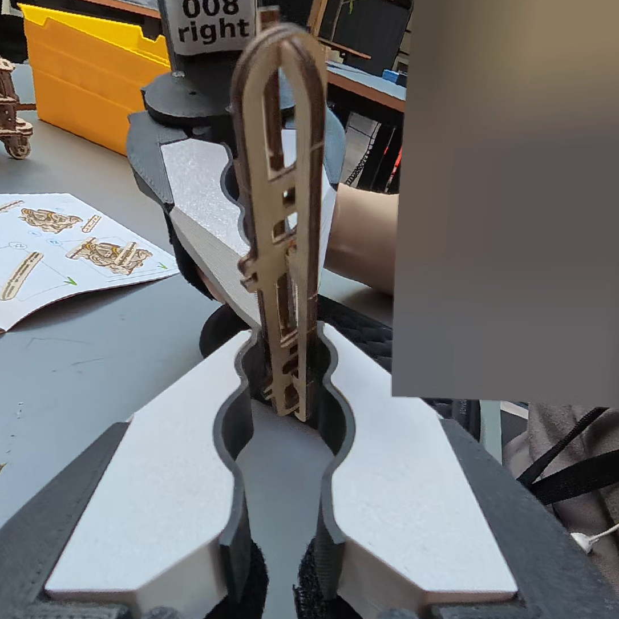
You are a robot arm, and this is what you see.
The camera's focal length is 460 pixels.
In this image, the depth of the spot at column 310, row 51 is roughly 3.1 in.
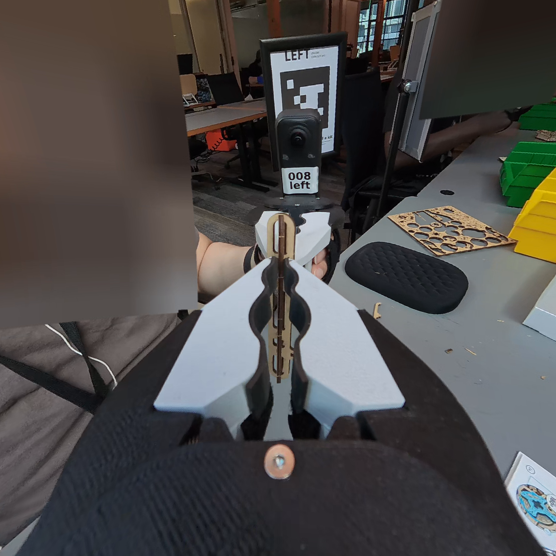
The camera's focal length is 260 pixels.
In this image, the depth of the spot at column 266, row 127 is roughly 123.2 in.
